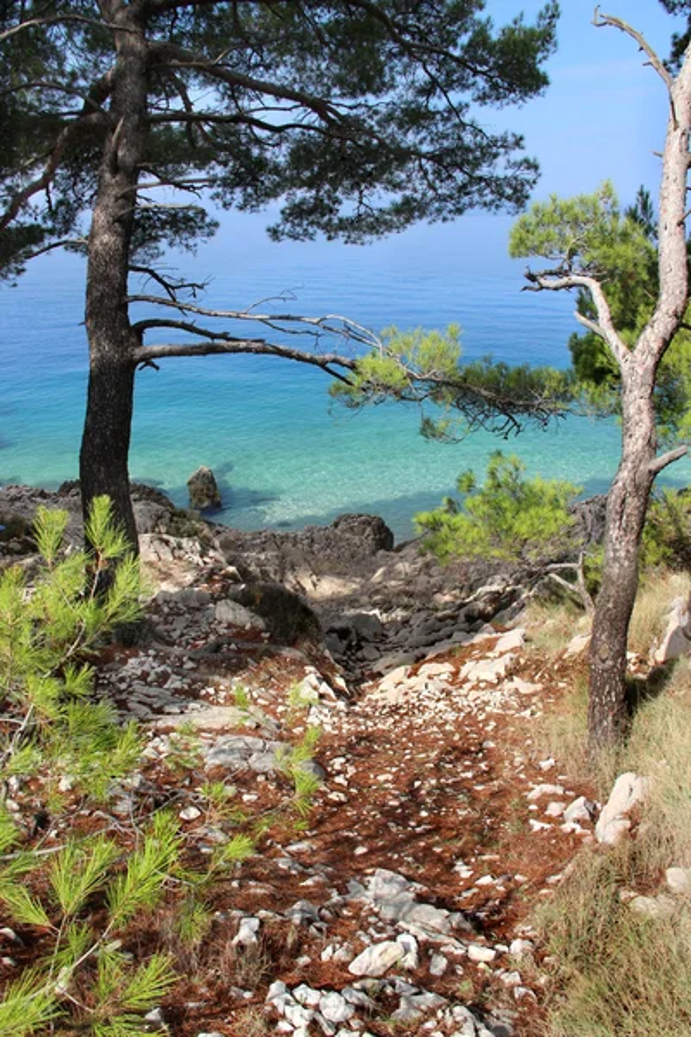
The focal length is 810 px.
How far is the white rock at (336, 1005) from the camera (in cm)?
334.1
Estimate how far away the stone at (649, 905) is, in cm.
387.9
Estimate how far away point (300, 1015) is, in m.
3.283
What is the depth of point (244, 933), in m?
3.746
